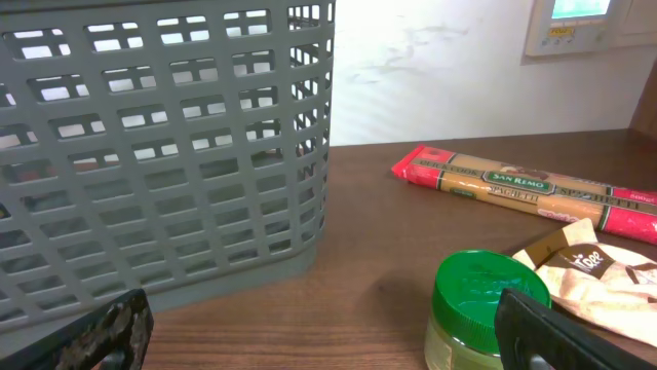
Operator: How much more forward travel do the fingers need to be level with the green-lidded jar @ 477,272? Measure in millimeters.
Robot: Approx. 102 mm.
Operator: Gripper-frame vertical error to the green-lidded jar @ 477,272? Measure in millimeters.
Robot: 72 mm down.
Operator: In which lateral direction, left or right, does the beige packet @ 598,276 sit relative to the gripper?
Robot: Right.
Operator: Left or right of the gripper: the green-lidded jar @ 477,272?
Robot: Right.
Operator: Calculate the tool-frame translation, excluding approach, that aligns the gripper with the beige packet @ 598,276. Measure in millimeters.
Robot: 234 mm right / 119 mm down.
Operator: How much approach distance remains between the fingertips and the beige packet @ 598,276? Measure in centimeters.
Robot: Approx. 15.4 cm.
